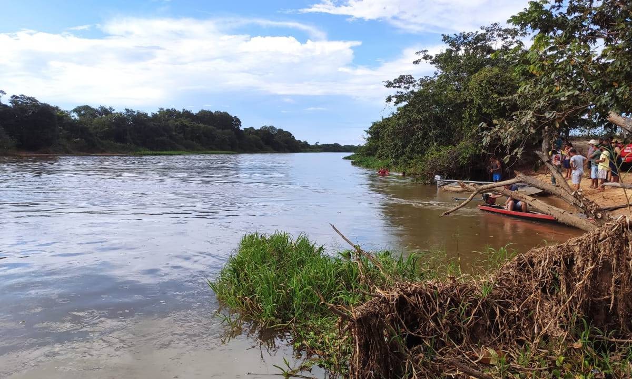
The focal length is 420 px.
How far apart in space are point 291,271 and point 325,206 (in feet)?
27.7

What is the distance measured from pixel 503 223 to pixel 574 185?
441 cm

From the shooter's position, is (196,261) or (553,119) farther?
(196,261)

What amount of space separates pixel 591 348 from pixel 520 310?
48cm

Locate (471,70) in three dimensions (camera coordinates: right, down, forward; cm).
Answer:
(799, -612, 2141)

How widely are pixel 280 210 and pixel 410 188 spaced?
900 cm

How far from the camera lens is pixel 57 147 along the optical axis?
1950 inches

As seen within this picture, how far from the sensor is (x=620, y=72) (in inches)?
249

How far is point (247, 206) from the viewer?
43.9 feet

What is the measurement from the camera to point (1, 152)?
41406mm

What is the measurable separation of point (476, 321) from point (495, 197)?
1167 centimetres

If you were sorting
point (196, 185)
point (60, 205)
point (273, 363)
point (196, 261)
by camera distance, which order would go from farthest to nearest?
point (196, 185) > point (60, 205) > point (196, 261) > point (273, 363)

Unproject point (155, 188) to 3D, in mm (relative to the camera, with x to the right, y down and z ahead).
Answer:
(-6885, -34, 17844)

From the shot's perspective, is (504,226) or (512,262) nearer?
(512,262)

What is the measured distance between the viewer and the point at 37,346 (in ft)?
12.9

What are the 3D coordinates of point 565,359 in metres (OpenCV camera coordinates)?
(1.70, 1.16, 2.84)

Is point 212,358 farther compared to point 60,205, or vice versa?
point 60,205

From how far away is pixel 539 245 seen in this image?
26.0ft

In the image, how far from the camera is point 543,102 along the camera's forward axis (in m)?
6.66

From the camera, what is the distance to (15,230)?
348 inches

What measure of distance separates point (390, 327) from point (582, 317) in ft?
4.40

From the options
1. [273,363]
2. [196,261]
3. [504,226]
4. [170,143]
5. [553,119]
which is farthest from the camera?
[170,143]

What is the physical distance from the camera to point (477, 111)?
1850 centimetres
